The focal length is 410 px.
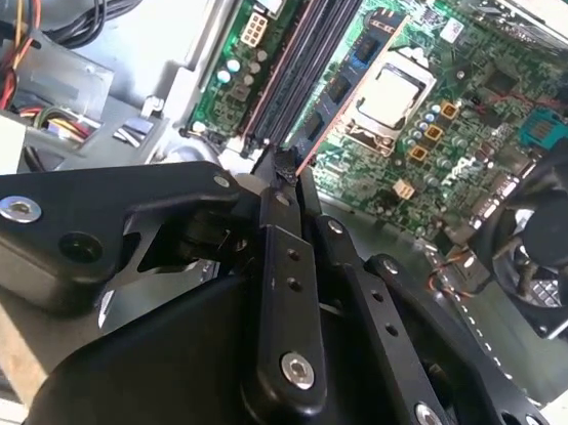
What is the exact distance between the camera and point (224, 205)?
108 millimetres

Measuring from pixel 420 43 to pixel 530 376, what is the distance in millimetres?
219

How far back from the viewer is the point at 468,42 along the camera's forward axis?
0.275 metres

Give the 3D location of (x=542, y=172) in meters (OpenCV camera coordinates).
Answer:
(0.167, -0.026, 0.265)

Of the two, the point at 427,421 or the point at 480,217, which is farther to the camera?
the point at 480,217

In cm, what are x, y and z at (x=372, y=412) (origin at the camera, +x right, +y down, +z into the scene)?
(1.5, 3.4, 7.1)

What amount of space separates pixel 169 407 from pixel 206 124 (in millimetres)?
257

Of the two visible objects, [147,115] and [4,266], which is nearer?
[4,266]

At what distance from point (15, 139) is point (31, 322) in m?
0.108

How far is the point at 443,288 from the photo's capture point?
0.305m

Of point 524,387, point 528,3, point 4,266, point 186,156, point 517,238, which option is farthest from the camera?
point 186,156

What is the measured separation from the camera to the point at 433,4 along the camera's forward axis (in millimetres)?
261

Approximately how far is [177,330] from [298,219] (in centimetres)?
6.0

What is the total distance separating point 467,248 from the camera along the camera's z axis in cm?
31.9

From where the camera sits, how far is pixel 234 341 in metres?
0.073

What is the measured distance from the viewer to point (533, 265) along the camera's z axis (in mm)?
246

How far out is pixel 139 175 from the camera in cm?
9.4

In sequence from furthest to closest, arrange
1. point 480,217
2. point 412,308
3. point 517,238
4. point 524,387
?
point 480,217, point 517,238, point 524,387, point 412,308

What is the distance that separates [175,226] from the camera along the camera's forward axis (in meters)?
0.102

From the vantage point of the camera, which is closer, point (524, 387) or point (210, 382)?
point (210, 382)

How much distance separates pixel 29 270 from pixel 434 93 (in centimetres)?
28.9

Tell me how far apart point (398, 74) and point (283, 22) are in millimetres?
86

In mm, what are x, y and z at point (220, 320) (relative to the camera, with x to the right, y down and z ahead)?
(-12, 20, 76)
